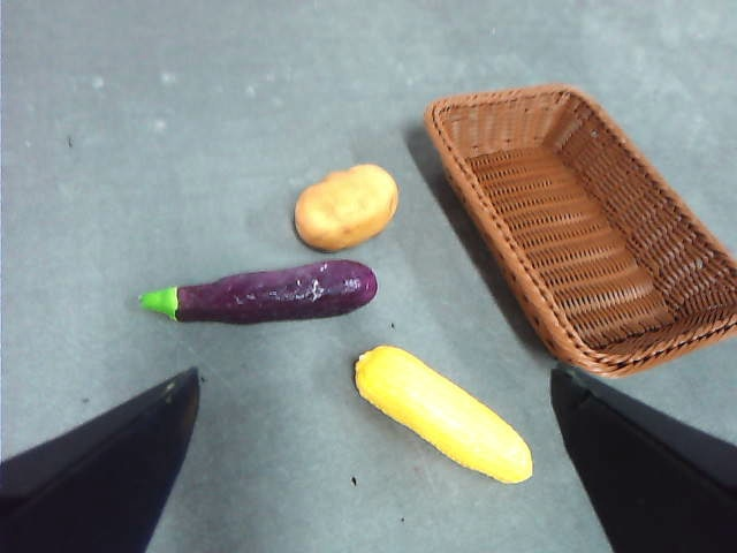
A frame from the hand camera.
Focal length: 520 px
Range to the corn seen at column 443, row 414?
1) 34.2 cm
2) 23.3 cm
1
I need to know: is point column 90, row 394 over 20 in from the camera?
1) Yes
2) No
2
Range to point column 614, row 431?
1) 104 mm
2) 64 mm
1
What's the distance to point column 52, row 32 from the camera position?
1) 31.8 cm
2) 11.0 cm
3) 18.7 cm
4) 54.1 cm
4
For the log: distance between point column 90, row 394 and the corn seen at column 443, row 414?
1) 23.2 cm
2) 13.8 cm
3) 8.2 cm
1
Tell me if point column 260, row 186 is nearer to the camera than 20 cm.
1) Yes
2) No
2
